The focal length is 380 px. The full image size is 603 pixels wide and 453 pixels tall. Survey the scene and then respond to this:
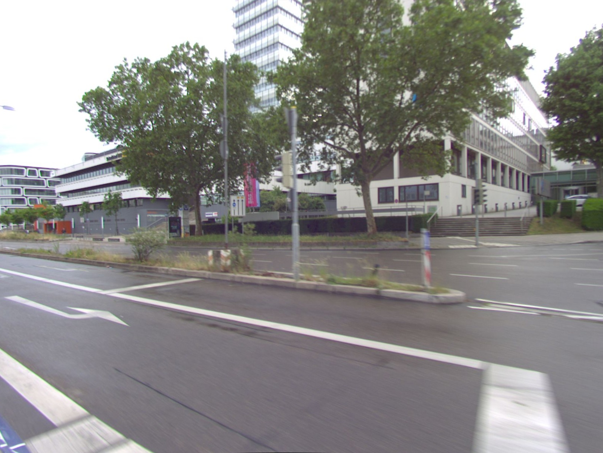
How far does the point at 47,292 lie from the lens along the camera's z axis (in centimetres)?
1070

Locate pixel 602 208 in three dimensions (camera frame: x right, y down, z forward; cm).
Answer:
(2114, -120, 2746)

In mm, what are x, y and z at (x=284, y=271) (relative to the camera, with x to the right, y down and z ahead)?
(-654, 1655, 14139)

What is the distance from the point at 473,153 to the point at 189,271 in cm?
3927

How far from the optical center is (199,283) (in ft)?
37.0

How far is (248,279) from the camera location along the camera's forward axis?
1065 centimetres

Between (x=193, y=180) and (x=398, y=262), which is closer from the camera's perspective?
(x=398, y=262)

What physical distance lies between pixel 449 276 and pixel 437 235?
57.0ft

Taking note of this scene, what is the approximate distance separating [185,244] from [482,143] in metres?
35.2

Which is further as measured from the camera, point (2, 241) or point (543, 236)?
point (2, 241)

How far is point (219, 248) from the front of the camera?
96.2ft

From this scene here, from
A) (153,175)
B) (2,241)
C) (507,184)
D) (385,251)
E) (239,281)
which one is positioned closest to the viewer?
(239,281)

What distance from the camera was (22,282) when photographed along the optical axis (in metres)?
13.2

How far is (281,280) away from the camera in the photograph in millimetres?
10845

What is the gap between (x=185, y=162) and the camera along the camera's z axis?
29.0 m

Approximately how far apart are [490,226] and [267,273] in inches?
853

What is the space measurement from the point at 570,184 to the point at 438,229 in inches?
2037

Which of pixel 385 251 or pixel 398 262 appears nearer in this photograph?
pixel 398 262

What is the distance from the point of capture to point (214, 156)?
31094 mm

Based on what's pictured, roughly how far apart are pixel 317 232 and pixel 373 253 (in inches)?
414

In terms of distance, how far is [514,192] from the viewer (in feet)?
193

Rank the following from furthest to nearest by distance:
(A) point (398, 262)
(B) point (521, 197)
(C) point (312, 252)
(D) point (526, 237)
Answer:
(B) point (521, 197) → (D) point (526, 237) → (C) point (312, 252) → (A) point (398, 262)

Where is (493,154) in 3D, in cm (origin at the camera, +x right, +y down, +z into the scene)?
(2423, -882, 4870)
